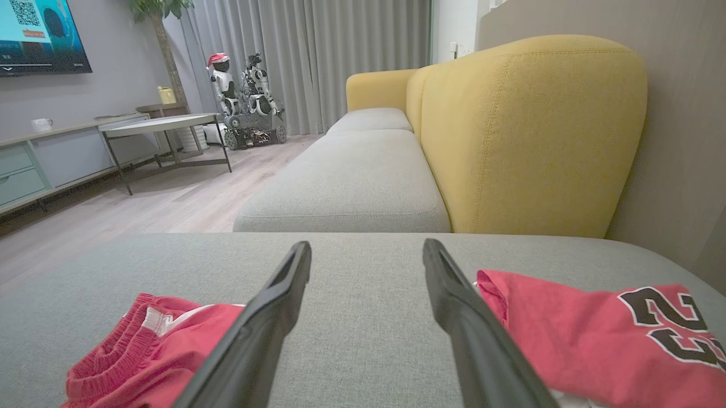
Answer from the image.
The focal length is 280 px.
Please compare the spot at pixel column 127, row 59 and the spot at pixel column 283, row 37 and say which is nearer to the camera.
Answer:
The spot at pixel column 127, row 59.
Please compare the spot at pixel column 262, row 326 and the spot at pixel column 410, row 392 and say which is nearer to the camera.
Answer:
The spot at pixel column 262, row 326.
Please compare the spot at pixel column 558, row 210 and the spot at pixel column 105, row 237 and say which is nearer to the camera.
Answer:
The spot at pixel column 558, row 210.
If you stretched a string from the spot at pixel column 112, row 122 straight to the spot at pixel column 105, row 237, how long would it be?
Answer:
Around 136 centimetres.
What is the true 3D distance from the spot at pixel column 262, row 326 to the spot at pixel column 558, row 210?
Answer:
Around 64 centimetres.
